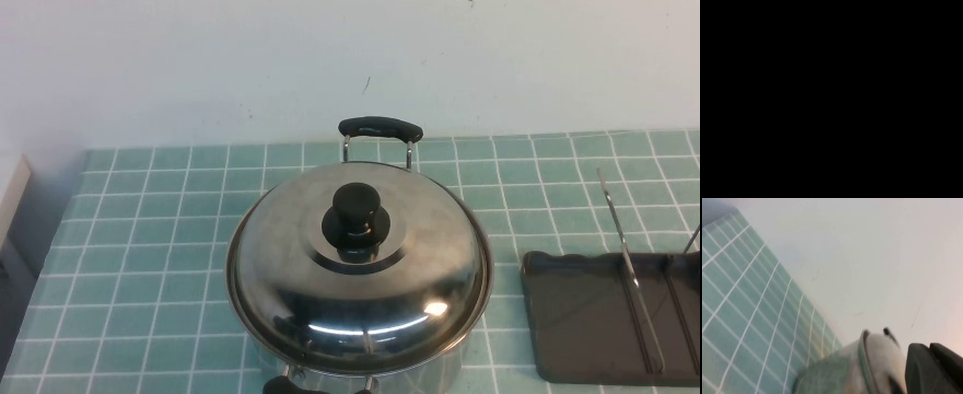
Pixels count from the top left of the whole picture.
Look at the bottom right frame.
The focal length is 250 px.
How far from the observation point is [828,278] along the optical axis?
629 mm

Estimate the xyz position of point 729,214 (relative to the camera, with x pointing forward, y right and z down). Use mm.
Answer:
(503, -205, -172)

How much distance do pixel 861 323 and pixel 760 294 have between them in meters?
0.333

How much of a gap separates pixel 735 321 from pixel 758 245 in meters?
0.250

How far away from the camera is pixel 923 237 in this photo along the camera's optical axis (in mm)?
574

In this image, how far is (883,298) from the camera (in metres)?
0.652

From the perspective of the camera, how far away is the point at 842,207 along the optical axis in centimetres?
54.6

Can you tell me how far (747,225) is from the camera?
1.814 ft

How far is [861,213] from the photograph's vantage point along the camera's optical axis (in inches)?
21.67

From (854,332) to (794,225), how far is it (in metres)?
0.339

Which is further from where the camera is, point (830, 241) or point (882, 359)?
point (830, 241)

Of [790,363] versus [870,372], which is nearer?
[870,372]

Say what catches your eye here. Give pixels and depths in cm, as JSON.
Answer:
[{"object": "lid", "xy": [881, 361], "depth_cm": 35.5}]

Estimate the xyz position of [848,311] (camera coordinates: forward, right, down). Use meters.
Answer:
(0.677, 0.049, 0.035)

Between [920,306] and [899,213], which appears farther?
[920,306]

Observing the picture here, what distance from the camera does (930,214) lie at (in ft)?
1.803

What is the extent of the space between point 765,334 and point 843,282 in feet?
0.949

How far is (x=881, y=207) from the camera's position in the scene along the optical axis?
0.543 m
